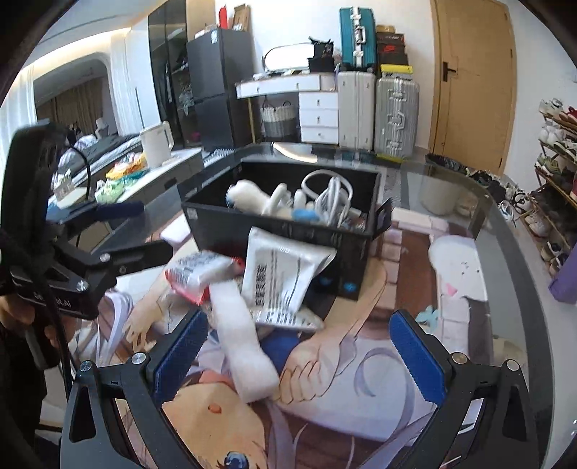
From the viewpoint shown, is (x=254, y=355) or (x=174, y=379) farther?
(x=254, y=355)

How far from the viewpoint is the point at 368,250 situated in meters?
0.148

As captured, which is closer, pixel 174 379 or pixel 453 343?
pixel 174 379

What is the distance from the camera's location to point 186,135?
2300 millimetres

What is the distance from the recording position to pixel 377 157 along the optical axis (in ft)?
1.667

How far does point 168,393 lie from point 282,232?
0.431 feet

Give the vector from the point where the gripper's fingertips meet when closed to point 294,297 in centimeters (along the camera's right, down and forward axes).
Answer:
(-0.5, -0.1, 3.2)

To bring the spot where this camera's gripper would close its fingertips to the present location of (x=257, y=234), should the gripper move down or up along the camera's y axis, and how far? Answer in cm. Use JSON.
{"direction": "up", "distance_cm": 4.9}

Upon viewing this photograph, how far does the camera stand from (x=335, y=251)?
6.24 inches

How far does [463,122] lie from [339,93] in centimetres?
128.3

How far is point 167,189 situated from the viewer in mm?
872

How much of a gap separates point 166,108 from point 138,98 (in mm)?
705

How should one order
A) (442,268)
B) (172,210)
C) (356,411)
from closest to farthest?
1. (356,411)
2. (442,268)
3. (172,210)

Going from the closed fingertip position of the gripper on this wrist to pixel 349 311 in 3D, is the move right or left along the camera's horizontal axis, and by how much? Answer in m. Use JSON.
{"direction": "right", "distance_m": 0.042}

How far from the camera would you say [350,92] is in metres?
1.387

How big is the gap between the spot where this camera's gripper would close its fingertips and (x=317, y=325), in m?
0.042

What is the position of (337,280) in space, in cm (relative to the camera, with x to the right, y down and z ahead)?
(3.1, 2.5, 17.9)

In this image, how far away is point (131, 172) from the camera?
0.923 m

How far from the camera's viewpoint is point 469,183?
41.2 centimetres

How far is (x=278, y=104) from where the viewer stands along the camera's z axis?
198.6cm

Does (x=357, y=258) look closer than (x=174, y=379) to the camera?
No

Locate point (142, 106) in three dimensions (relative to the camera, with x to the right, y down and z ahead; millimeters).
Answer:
(-2265, -2064, 2078)

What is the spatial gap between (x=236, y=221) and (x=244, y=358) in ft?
0.356

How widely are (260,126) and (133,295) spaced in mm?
2335

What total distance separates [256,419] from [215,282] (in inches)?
4.35

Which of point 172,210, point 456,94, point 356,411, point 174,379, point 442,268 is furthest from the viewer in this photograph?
point 456,94

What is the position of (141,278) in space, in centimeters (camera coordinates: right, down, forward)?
(-19.1, 3.4, 21.7)
